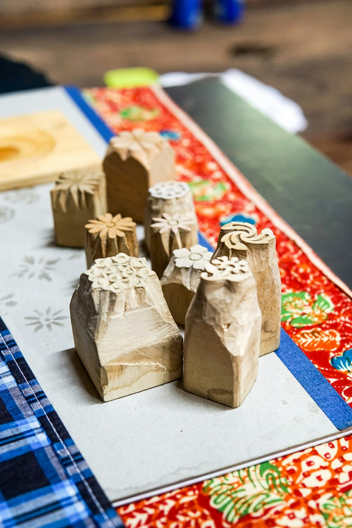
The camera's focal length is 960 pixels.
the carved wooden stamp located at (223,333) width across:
1.3 inches
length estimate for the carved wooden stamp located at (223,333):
2.6 inches
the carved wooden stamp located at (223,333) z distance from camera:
16.7 inches
